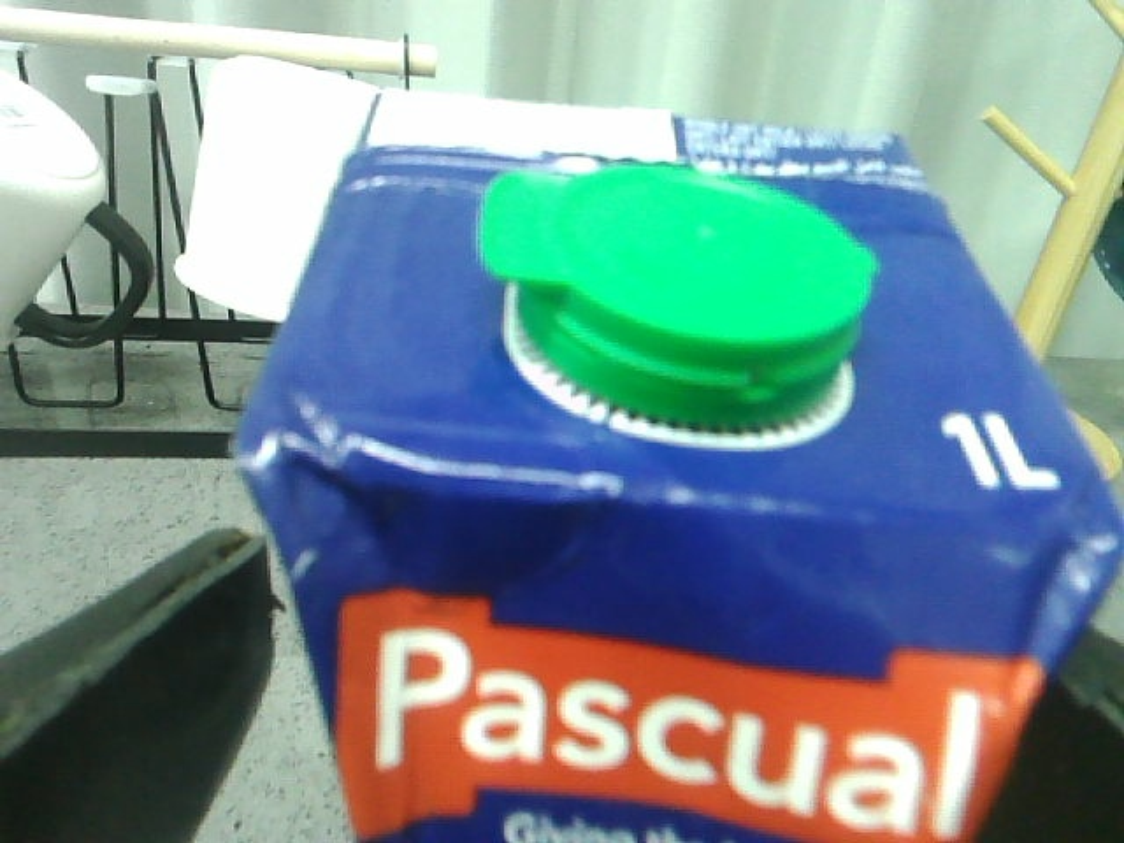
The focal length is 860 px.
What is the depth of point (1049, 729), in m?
0.070
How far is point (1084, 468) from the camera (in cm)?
6.1
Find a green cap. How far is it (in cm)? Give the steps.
Location: (696, 297)
Edge pixels: (481, 249), (856, 335)
Size in pixels = √((856 − 481)² + (335 − 249)²) = 385 px
Real size ≈ 2.8 cm
Depth = focal length × real size / size in pixels = 860 × 2.8 / 385 = 6.3 cm
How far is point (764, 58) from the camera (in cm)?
51.9
